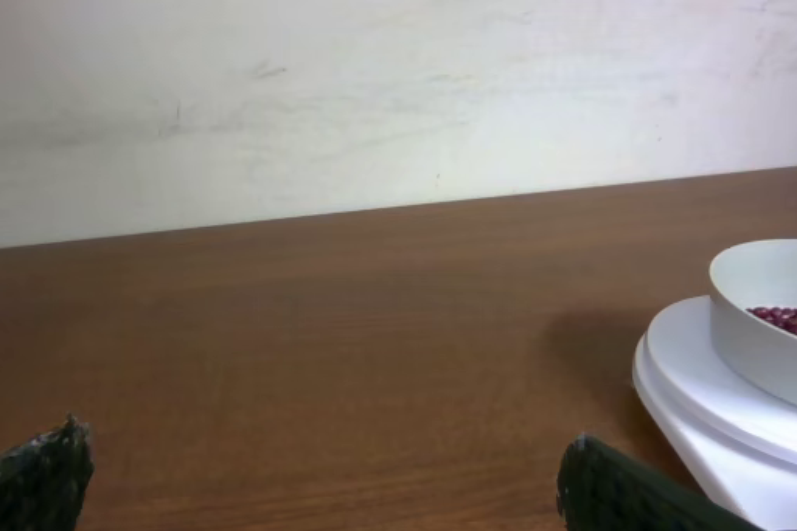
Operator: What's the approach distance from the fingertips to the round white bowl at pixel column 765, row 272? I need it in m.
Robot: 0.209 m
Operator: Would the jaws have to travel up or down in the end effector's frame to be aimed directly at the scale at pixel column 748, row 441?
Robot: down
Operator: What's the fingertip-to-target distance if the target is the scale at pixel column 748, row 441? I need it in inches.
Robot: 10.2 in
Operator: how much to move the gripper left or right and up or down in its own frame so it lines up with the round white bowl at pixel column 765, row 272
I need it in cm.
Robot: right by 26.6 cm and down by 5.9 cm
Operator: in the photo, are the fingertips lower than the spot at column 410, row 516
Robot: no
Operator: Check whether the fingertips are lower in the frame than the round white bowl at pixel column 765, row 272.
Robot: yes
